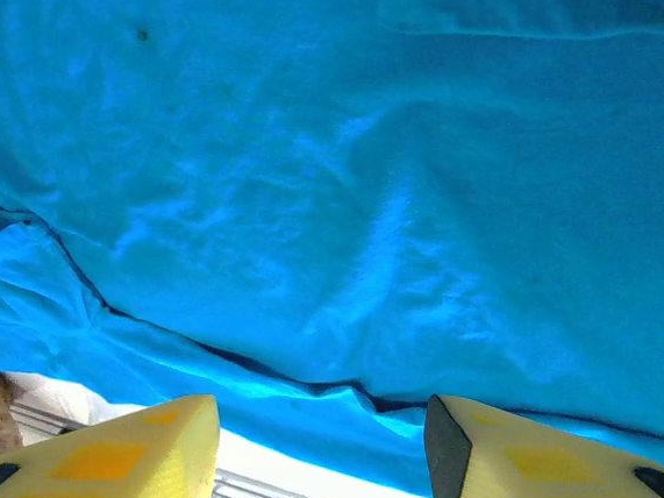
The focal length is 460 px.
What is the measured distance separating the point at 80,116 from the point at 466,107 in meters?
0.193

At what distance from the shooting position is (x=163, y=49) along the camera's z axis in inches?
7.41

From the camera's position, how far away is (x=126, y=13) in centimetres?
18.6

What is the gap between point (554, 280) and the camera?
17.3cm

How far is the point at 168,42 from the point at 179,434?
16.7cm

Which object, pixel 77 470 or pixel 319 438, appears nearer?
pixel 77 470

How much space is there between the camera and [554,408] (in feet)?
0.671

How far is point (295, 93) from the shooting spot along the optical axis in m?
0.176

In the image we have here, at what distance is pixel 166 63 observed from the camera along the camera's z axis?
19.1 cm

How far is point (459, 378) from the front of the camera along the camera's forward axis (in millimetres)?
219

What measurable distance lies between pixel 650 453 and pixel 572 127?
0.145 metres

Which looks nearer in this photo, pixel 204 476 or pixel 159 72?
pixel 204 476

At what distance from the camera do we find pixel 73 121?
236 millimetres

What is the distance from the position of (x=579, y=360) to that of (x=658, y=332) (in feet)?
0.100

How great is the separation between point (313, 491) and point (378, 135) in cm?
31.6

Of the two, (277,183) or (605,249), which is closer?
(605,249)

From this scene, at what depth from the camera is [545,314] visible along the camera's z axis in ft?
0.597

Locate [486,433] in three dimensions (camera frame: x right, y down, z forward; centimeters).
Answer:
(2.5, 3.0, 7.4)

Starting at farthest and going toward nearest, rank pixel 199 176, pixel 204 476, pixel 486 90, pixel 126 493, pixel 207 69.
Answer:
pixel 199 176
pixel 207 69
pixel 486 90
pixel 204 476
pixel 126 493

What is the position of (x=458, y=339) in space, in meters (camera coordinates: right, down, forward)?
(0.057, 0.041, 0.208)

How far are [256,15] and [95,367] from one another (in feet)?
1.129

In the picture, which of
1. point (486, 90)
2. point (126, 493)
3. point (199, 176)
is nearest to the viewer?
point (126, 493)

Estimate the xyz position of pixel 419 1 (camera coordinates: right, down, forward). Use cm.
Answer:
(2.6, -7.5, 14.0)
